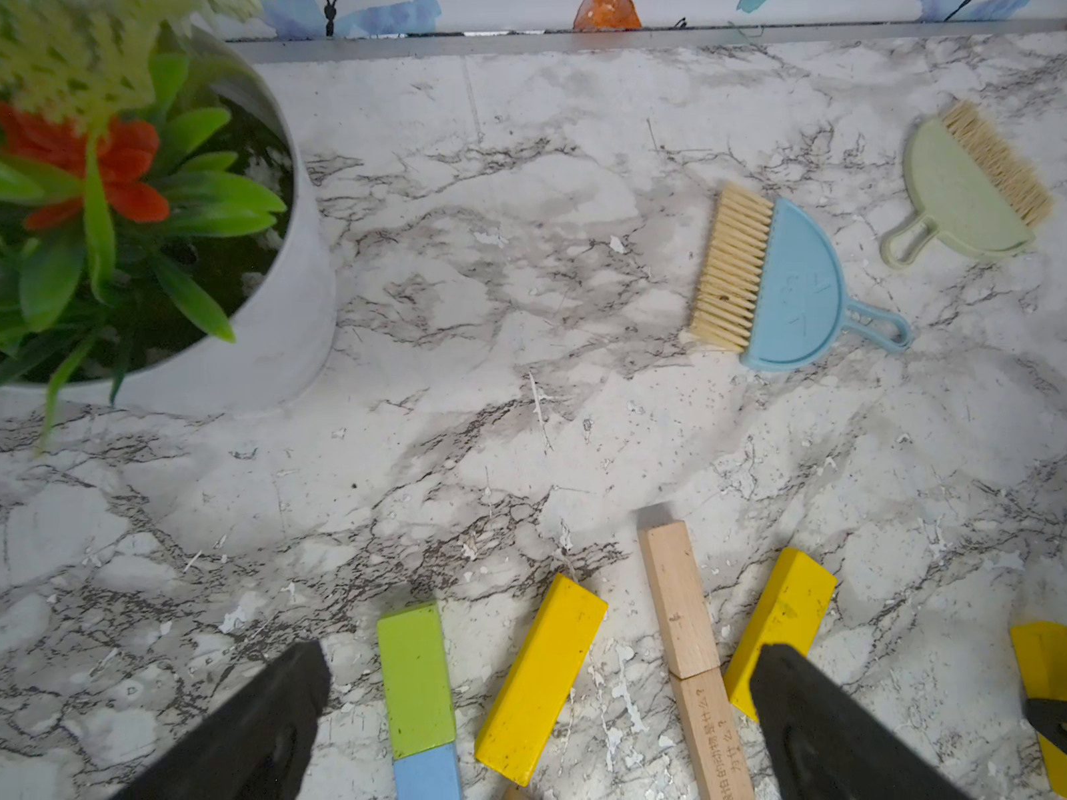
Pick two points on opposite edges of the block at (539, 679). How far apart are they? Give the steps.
True span ≈ 3.2 cm
Edges: (511, 666), (568, 693)
Span in pixels = √((568 − 511)² + (693 − 666)²) = 63 px
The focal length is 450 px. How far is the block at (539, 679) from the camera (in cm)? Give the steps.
Distance = focal length × true span / span in pixels = 450 × 3.2 / 63 = 22.9 cm
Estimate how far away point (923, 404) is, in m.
0.32
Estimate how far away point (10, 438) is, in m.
0.22
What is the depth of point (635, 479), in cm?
27.4
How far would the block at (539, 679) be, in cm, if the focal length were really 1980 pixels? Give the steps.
Distance = focal length × true span / span in pixels = 1980 × 3.2 / 63 = 100.6 cm
